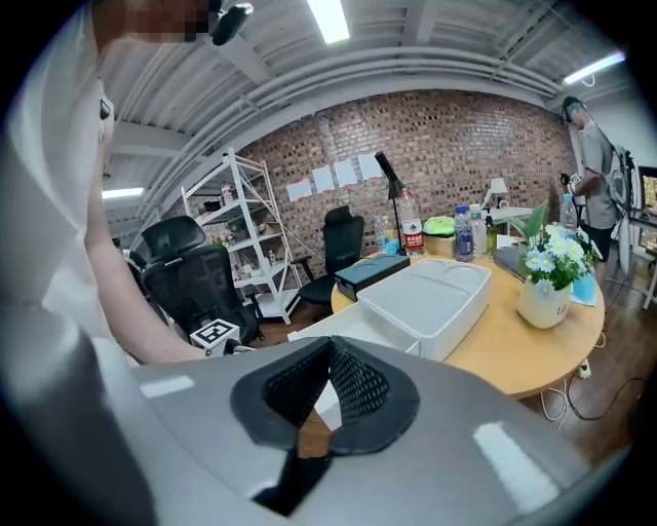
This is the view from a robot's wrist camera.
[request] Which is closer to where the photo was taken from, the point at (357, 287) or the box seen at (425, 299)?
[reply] the box seen at (425, 299)
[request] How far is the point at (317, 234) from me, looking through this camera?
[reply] 196 centimetres
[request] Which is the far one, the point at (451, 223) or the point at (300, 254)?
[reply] the point at (300, 254)
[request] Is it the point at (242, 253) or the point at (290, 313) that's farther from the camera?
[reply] the point at (242, 253)
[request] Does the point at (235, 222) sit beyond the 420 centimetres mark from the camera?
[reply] no
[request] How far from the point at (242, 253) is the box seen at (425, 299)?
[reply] 252 centimetres
